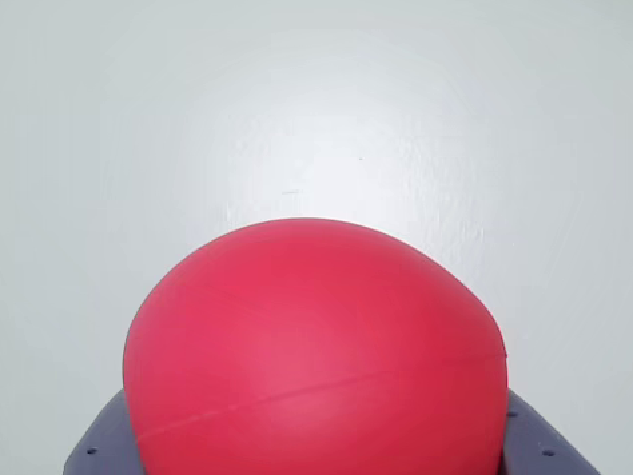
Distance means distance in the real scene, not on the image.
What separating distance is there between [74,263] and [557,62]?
0.598ft

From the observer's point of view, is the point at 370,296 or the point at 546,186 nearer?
the point at 370,296

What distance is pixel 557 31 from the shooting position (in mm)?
243

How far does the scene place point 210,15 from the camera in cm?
25.9

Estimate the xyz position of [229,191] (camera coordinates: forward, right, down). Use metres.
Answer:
(0.240, -0.029, -0.015)

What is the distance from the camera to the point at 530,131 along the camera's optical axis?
0.234 m

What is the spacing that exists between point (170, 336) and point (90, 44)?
19.8 centimetres

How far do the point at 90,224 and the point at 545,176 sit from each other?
0.155 m

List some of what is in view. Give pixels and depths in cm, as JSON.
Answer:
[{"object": "red ball", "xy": [318, 404], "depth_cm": 8.9}]

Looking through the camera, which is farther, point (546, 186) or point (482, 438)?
point (546, 186)

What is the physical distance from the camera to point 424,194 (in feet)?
0.762

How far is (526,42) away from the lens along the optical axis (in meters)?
0.243

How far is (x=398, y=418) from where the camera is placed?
91 millimetres

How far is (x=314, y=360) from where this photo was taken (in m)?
0.091

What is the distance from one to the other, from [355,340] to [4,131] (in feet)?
0.714

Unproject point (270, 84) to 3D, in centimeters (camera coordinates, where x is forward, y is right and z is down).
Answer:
(24.8, -1.7, -5.3)

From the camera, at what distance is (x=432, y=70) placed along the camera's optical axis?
0.243 m
